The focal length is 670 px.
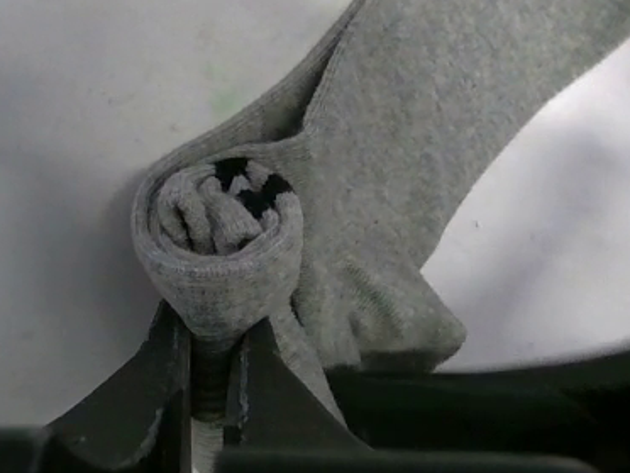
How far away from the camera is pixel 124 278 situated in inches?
5.95

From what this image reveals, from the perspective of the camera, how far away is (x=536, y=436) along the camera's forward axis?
0.571 ft

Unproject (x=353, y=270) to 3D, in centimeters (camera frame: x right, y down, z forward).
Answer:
(1.0, 0.9, 17.9)

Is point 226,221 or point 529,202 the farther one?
point 529,202

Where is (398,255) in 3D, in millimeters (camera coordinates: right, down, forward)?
(23, 5, 189)

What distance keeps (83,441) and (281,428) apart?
23 millimetres

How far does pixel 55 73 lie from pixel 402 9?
0.091 metres

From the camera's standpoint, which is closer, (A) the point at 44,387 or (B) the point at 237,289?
(B) the point at 237,289

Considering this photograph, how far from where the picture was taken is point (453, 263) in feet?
0.752

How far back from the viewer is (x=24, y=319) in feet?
0.456

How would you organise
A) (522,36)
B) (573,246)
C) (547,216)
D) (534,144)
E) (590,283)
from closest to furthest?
1. (522,36)
2. (534,144)
3. (547,216)
4. (573,246)
5. (590,283)

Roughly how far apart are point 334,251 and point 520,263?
109 millimetres

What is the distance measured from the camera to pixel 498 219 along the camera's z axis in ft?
0.775

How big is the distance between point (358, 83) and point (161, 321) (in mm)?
82

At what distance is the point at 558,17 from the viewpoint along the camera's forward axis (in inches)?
8.28

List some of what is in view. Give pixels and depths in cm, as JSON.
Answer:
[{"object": "grey sock", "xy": [475, 50], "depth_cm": 19.4}, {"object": "small roll", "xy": [214, 244], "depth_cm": 13.8}]

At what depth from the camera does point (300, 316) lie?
170 mm

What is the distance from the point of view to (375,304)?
0.602 feet
